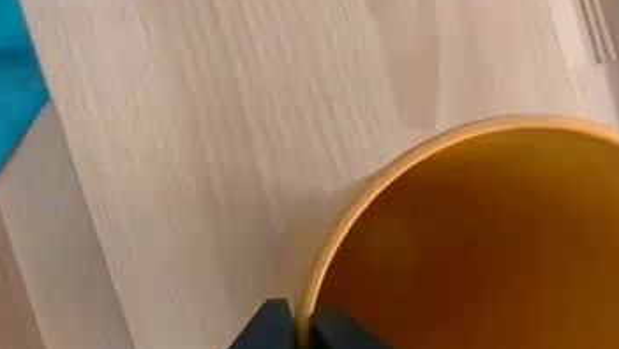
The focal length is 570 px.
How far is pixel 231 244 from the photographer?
0.219 metres

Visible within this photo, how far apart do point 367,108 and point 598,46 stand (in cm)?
12.9

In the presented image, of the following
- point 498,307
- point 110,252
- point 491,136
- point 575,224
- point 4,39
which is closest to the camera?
point 491,136

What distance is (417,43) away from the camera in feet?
0.782

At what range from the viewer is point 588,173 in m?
0.118

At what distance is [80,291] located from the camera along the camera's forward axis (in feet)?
0.821

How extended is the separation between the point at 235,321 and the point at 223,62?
0.329 ft

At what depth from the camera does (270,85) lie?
0.225m

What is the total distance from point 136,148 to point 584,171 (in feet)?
0.500

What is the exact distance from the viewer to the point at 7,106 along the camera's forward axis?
0.238 m

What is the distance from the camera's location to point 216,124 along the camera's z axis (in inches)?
8.64

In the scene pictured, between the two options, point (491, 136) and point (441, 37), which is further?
point (441, 37)

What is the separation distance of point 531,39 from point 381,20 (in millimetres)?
64

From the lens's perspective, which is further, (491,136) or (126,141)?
(126,141)

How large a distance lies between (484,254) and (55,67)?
162 millimetres

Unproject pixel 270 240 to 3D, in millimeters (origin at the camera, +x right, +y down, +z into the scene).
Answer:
(-16, 26, 222)

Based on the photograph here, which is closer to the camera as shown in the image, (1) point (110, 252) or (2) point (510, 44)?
(1) point (110, 252)

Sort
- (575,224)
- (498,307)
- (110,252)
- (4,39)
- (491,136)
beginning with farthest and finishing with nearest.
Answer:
1. (4,39)
2. (110,252)
3. (498,307)
4. (575,224)
5. (491,136)

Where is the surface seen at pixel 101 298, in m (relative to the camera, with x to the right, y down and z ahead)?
(-0.096, 0.057, 0.252)

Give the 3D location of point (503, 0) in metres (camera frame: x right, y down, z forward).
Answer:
(0.077, -0.069, 0.247)

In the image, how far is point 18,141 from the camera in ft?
0.811

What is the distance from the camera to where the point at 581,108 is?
260 mm

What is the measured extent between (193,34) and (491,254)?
0.134 metres
